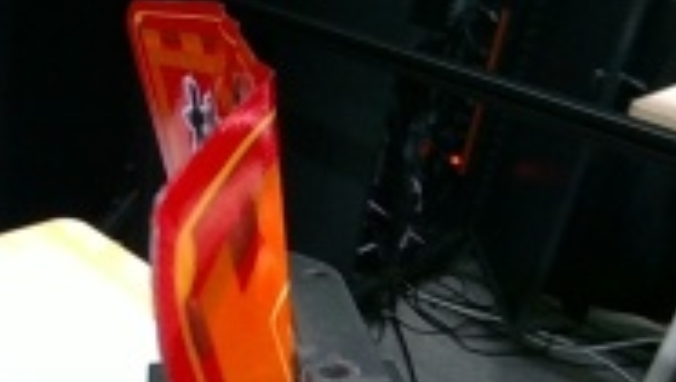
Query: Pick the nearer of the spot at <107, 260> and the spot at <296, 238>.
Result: The spot at <107, 260>
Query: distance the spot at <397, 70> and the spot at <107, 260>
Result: About 0.7 m
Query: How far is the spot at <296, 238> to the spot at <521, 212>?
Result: About 0.5 m
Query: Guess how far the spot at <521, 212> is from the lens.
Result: About 1.9 m
